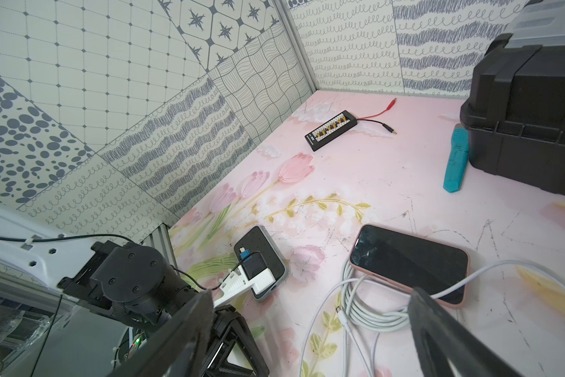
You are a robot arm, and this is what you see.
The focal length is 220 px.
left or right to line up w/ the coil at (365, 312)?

right

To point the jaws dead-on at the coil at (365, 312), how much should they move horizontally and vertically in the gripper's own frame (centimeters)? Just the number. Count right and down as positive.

(7.9, 20.4)

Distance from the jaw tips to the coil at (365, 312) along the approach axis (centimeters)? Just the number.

13.3

